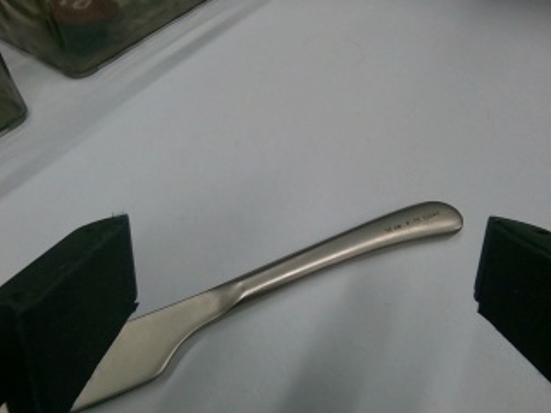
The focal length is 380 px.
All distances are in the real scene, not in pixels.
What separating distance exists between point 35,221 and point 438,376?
16.5 cm

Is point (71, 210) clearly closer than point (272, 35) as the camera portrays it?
Yes

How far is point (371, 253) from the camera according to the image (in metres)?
0.157

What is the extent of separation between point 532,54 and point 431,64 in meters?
0.087

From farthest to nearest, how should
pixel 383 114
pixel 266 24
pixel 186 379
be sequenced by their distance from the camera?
pixel 266 24 → pixel 383 114 → pixel 186 379

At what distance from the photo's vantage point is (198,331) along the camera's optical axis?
13.0cm

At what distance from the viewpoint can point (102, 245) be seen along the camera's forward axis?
75mm

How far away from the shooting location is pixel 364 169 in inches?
7.33

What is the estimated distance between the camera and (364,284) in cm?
14.9

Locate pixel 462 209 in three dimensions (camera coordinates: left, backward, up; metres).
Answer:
(-0.089, -0.178, -0.001)

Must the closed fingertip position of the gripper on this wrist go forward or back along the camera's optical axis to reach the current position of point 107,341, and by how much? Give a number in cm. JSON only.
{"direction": "back", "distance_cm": 3.6}

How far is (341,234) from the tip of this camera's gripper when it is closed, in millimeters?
49

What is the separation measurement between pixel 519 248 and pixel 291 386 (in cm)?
8.3

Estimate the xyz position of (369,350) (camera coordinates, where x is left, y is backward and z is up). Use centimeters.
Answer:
(-3.4, -13.4, -5.1)

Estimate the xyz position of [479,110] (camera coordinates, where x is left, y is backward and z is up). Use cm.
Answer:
(-12.3, -22.5, 5.8)

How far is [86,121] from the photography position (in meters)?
0.185

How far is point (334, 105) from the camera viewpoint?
0.213 m

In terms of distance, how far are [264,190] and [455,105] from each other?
137 mm

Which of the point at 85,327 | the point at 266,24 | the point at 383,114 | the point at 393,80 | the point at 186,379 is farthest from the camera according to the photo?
the point at 266,24

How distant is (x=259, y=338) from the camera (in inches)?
5.18

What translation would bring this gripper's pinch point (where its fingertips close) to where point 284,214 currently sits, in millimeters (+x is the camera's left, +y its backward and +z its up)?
(4, -51, 4)

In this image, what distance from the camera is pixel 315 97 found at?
0.708ft

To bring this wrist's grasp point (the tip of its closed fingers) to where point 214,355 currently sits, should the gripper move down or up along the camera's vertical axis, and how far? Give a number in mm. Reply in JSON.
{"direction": "down", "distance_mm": 43}

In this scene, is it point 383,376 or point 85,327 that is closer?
point 85,327

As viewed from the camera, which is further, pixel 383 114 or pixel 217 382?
pixel 383 114

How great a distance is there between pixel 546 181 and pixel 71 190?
23.3 cm

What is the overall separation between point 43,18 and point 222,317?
166 millimetres
